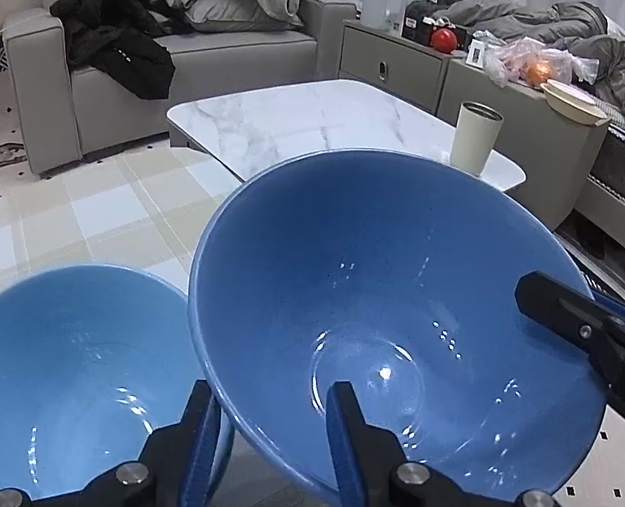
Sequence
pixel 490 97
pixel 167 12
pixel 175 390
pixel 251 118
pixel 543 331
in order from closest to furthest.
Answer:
pixel 543 331
pixel 175 390
pixel 251 118
pixel 490 97
pixel 167 12

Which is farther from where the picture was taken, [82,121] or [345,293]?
[82,121]

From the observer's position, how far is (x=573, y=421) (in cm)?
14.9

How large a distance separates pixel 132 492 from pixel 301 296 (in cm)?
14.7

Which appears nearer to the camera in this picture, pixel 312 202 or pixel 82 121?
pixel 312 202

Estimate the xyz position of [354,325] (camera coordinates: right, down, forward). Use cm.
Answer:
(2.3, 3.9, 22.7)

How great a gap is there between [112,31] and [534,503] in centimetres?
195.5

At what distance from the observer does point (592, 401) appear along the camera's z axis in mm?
150

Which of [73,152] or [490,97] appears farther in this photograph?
[73,152]

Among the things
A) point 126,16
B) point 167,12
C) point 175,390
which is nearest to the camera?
point 175,390

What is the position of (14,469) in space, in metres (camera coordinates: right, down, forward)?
(-0.210, 0.152, 0.215)

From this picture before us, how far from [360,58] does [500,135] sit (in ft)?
2.46

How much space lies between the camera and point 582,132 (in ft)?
3.81

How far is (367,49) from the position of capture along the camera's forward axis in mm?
1724

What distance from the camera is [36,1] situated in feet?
5.80

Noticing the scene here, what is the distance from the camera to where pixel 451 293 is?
231 mm

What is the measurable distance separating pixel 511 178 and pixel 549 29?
5.112 feet

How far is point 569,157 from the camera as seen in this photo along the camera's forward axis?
4.074 feet

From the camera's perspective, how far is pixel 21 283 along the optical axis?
10.25 inches

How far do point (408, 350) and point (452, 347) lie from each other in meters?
0.03

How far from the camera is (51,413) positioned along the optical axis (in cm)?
26.3

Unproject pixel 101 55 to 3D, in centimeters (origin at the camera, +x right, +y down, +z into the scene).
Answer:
(-85.4, -85.7, 147.6)

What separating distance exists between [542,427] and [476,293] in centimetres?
8.5
